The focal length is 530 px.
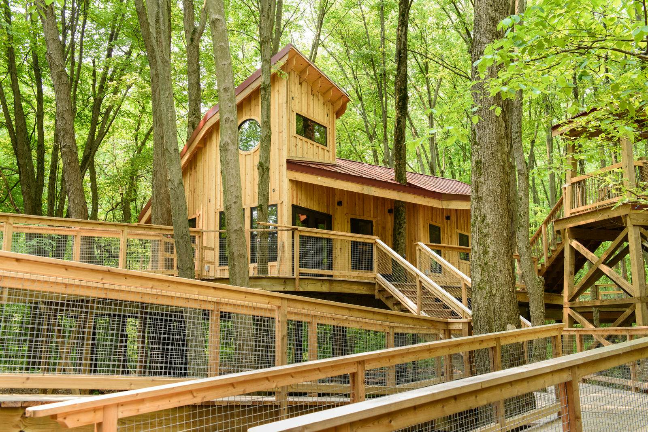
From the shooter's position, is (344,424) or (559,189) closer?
(344,424)

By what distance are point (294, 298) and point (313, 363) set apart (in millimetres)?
1955

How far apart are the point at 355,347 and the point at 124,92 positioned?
63.4 feet

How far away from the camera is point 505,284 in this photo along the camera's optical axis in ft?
23.4

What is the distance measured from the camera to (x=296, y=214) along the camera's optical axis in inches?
566

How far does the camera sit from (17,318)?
5047 millimetres

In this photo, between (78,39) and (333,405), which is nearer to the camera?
(333,405)

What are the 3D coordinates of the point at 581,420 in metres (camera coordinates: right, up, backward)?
(1.71, -1.36, -3.49)

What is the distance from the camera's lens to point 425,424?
4.59 m

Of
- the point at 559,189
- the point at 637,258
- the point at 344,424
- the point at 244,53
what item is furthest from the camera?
the point at 559,189

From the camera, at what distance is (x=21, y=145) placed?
54.7ft

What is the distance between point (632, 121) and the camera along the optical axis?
1051 centimetres

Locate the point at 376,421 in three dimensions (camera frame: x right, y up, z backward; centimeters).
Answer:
(25, -98, -250)

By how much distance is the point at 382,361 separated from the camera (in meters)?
5.09

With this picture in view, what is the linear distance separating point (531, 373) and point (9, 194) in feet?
64.9

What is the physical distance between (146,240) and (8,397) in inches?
284

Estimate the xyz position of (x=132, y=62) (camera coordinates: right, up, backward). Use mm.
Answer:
(-7651, 6161, -21000)

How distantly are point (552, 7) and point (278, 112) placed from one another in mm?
9710

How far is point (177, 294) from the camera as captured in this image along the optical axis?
5605 mm

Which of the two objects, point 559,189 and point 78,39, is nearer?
point 78,39

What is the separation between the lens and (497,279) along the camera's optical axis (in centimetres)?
711

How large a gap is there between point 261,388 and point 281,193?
404 inches

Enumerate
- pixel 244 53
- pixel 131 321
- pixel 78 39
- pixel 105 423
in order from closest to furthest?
pixel 105 423, pixel 131 321, pixel 78 39, pixel 244 53
